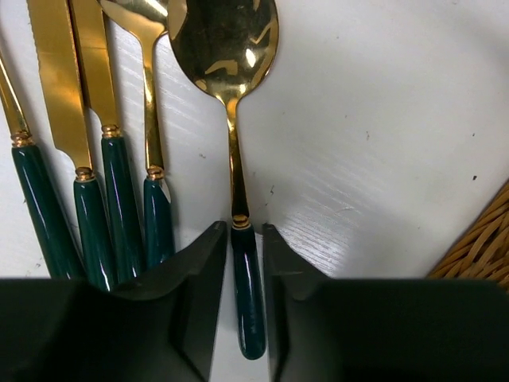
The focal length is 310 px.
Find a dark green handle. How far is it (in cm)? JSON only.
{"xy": [57, 244], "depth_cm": 14.0}
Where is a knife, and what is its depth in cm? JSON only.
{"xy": [50, 16], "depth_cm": 11.2}
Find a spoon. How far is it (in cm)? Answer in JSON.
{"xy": [223, 41], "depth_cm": 11.8}
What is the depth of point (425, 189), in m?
0.149
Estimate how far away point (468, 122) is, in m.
0.137
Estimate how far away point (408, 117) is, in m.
0.135
